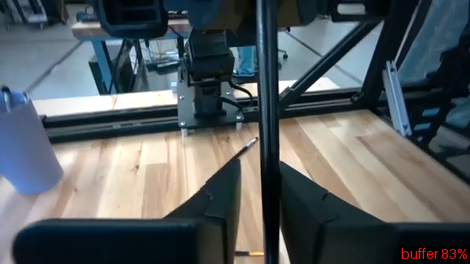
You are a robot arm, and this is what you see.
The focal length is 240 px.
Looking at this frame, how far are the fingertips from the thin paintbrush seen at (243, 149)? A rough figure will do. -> 312 millimeters
